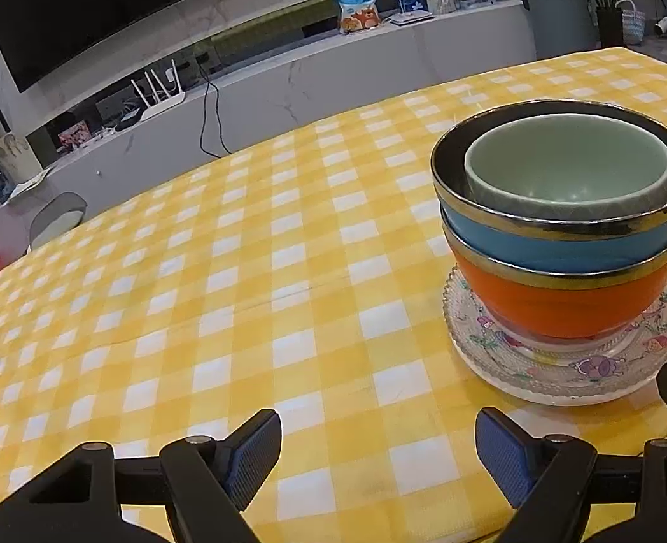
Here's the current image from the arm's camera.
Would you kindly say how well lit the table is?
Brightly and fairly evenly lit
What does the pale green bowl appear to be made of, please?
Glazed ceramic, by the look of it
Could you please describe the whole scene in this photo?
A stack of nested bowls in green, blue and orange sits on a patterned plate at the right of a table with a yellow-and-white checked cloth. Two dark gripper fingers reach in from the bottom of the view. Behind the table are a pale, marble-look ledge with a white router and other items on it, and part of a dark screen at the upper left.
The point at (490, 433) and the yellow-and-white checked tablecloth located at (223, 287): distance? A rough figure will do.
32 centimetres
